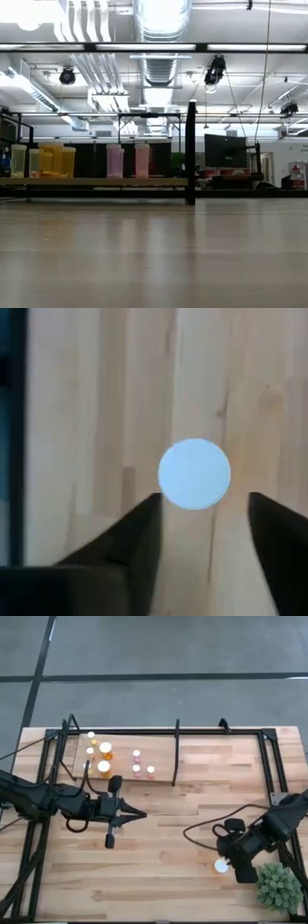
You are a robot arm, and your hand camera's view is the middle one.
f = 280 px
1. Can the hand, opened 7.4 centimetres, get around the white-capped bottle at (195, 475)?
Yes.
2. i need the depth for the white-capped bottle at (195, 475)
In cm, please.
17.0
